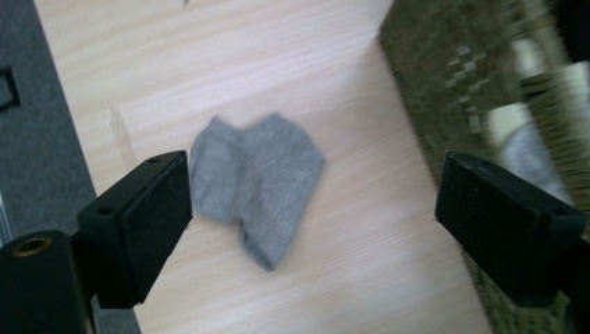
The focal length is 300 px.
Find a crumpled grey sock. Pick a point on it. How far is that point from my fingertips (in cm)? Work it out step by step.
Where the fingertips would meet: at (322, 172), depth: about 11.2 cm
Crumpled grey sock: at (256, 183), depth: about 21.1 cm
Ahead = object depth - fingertip depth = 21.1 - 11.2 = 9.9 cm
Right of the fingertips: about -3.7 cm
Down from the fingertips: about 0.9 cm
Total distance = sqrt(ahead^2 + right^2 + down^2) = sqrt(9.9^2 + (-3.7)^2 + 0.9^2) = 10.6 cm
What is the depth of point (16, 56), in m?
0.88
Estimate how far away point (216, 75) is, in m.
0.23
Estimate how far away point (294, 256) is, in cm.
21.8
